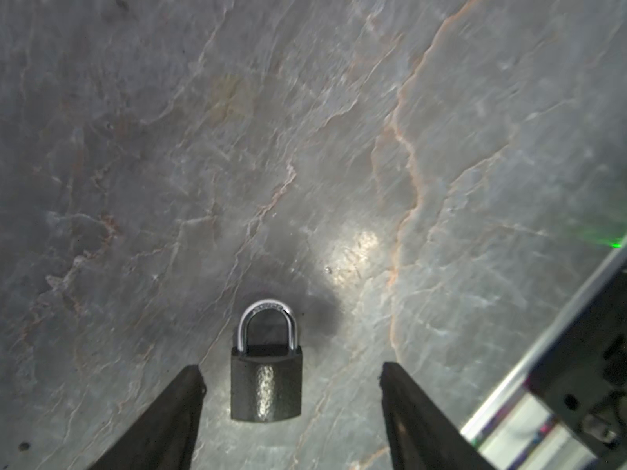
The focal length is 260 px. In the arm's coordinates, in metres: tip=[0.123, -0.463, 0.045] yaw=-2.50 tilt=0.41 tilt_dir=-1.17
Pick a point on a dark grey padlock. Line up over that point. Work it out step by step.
Dark grey padlock: at (265, 366)
Where the gripper would land: (280, 353)
Gap right in the picture ≈ -0.007 m
Gap up in the picture ≈ -0.004 m
Picture right, in the arm's axes = (cos(yaw), sin(yaw)) = (cos(-2.50), sin(-2.50)) = (-0.801, -0.598)
Picture up, in the arm's axes = (-sin(yaw), cos(yaw)) = (0.598, -0.801)
Move = gap right × picture right + gap up × picture up = -0.007 × (-0.801, -0.598) + (-0.004) × (0.598, -0.801) = (0.003, 0.007) m
New position = tip + move = (0.123, -0.463) + (0.003, 0.007) = (0.126, -0.456) m
Distance to move = √(0.003² + 0.007²) = 0.008 m
Lined up to begin with (within 0.02 m)? 0.008 < 0.02, so yes
